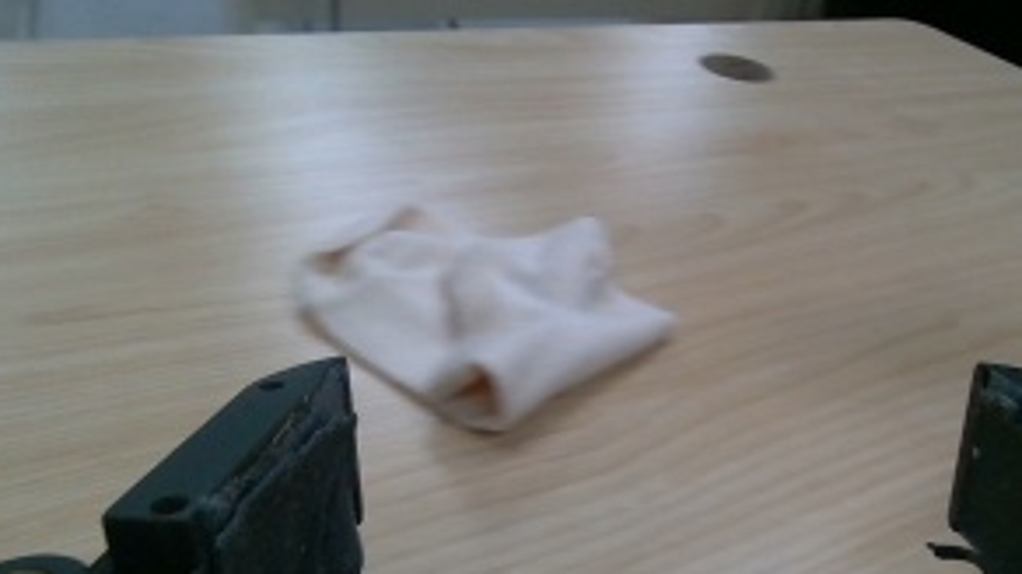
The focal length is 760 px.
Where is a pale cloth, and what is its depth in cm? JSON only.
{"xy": [481, 316], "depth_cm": 23.6}
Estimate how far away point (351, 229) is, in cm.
26.4
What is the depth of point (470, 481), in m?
0.204
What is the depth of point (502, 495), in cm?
20.2
